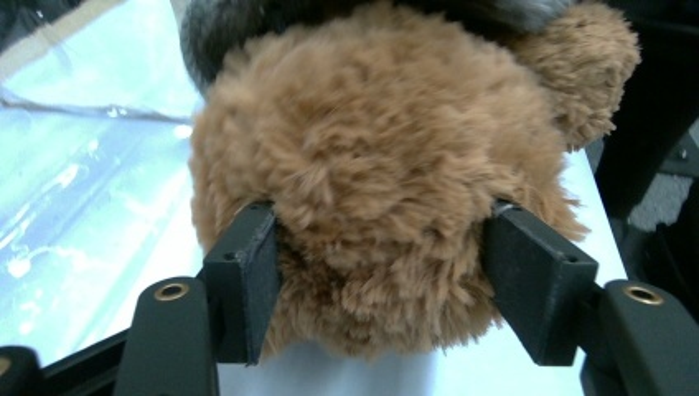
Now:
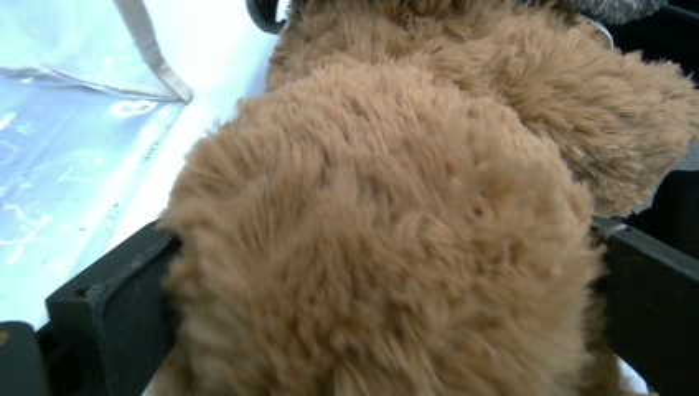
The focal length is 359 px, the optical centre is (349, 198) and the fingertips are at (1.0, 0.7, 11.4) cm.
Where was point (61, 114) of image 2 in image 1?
[133, 137]
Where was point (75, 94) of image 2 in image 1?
[144, 123]
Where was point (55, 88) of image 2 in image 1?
[130, 119]
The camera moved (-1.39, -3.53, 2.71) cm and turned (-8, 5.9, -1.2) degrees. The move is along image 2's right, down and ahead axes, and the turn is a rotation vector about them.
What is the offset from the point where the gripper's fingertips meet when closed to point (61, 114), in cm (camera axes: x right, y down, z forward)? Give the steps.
In image 1: (133, 137)
Lens distortion: small
Without the rotation = (133, 137) rotated by (8, -5.9, 1.2) degrees = (72, 72)
Shift in y = 72 - 114 = -42 px
Pixels from centre = 72 - 198 = -126 px
Depth = (focal length * move down - pixels from centre * move ahead) / shift = (359 * (-3.53) - (-126) * 2.71) / (-42) = (-1267.27 - (-341.46)) / (-42) = -925.81 / (-42) = 22.0 cm
Right of the camera ~ -17.8 cm
Down from the camera ~ -5.2 cm
From the fingertips = (right, down, depth) - fingertips = (-17.8, -5.2, 22.0) - (1.0, 0.7, 11.4) = (-18.8, -5.9, 10.6) cm
Between the fingers? no
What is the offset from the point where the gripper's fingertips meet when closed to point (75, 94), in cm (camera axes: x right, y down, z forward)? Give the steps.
In image 1: (144, 123)
Lens distortion: small
Without the rotation = (144, 123) rotated by (8, -5.9, 1.2) degrees = (84, 56)
Shift in y = 56 - 94 = -38 px
Pixels from centre = 56 - 198 = -142 px
Depth = (focal length * move down - pixels from centre * move ahead) / shift = (359 * (-3.53) - (-142) * 2.71) / (-38) = (-1267.27 - (-384.82)) / (-38) = -882.45 / (-38) = 23.2 cm
Right of the camera ~ -17.9 cm
Down from the camera ~ -6.8 cm
From the fingertips = (right, down, depth) - fingertips = (-17.9, -6.8, 23.2) - (1.0, 0.7, 11.4) = (-18.9, -7.5, 11.8) cm
Between the fingers? no
